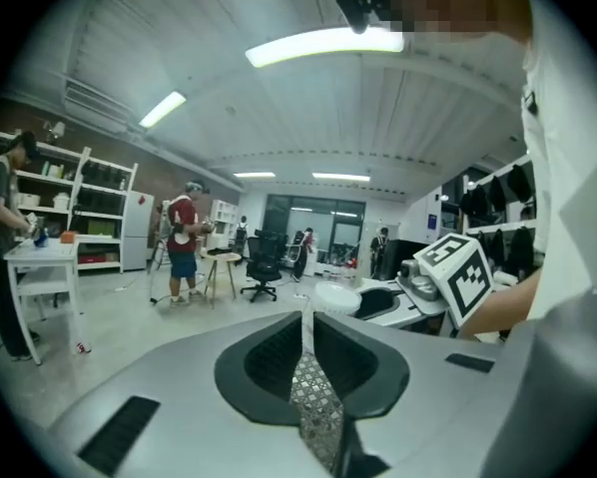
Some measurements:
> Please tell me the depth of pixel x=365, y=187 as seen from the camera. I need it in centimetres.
The depth is 403.6 centimetres.
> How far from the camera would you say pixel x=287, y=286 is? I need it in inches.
I'd estimate 125.7 inches.
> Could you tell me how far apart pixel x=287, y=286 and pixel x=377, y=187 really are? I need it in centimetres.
Roughly 362.4 centimetres.
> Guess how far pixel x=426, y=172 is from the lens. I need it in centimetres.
Maybe 211.4 centimetres.
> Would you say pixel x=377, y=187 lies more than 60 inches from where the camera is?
Yes.
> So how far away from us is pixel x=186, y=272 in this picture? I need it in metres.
It's about 1.590 metres away.
